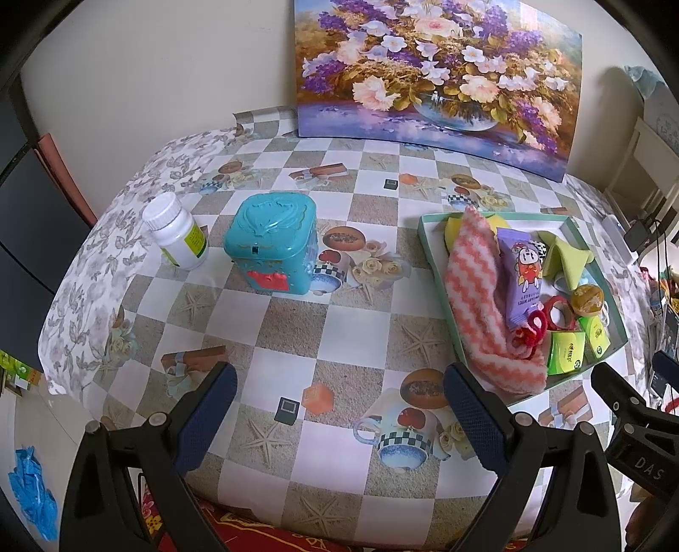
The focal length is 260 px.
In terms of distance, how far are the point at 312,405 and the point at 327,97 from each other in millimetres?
507

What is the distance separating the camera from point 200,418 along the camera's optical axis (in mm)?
72

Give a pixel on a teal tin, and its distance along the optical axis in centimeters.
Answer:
[272, 246], 21.3 centimeters

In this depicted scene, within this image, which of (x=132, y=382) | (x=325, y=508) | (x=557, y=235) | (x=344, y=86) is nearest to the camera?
(x=325, y=508)

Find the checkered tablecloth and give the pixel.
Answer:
[297, 323]

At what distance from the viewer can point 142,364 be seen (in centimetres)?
24.7

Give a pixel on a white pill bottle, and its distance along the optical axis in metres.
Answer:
(176, 232), 0.258 metres

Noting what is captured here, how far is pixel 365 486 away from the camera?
18.3 cm

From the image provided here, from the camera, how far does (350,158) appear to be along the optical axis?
41.3cm

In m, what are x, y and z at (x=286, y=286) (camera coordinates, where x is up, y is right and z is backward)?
(0.005, -0.054, -0.266)

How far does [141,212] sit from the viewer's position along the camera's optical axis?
1.319 feet

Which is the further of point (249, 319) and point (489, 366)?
point (249, 319)

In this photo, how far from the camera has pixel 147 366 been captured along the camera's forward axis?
24.6cm

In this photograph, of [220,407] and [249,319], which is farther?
[249,319]

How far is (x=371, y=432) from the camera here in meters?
0.209

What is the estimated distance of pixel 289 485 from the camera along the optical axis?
0.608ft

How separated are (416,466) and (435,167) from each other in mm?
436

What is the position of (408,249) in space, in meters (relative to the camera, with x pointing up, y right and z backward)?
(0.051, 0.085, -0.306)

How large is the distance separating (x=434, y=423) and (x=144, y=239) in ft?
1.649

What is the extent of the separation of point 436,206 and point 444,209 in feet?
0.043
